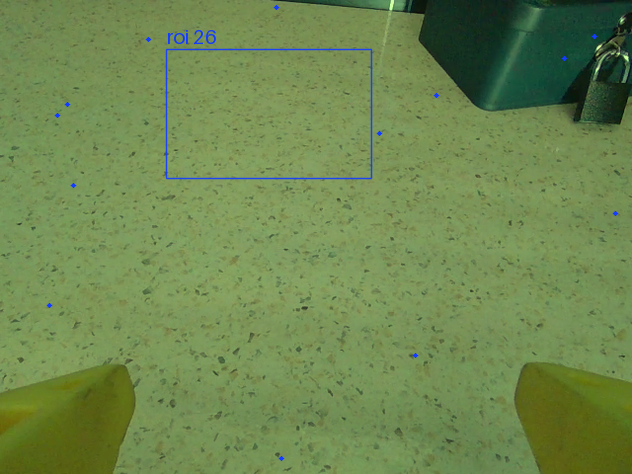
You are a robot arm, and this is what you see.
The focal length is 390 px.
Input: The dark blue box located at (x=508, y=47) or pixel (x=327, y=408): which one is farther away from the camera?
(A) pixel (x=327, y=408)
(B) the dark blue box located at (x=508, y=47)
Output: B
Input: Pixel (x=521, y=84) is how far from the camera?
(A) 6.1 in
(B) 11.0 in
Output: B
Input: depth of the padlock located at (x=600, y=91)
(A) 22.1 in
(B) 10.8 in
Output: B
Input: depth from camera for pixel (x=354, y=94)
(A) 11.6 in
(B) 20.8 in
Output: A
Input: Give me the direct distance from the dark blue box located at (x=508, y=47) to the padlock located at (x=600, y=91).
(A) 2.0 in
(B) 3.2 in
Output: B
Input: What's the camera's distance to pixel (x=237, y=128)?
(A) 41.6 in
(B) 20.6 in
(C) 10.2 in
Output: C
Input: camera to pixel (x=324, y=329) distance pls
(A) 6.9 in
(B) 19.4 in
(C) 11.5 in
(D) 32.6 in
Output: A
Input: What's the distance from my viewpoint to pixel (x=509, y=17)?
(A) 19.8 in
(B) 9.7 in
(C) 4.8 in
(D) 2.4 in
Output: B
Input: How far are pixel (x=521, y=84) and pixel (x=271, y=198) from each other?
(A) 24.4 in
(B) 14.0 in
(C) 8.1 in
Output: C
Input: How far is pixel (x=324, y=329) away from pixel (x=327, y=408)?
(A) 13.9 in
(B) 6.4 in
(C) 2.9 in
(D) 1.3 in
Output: D
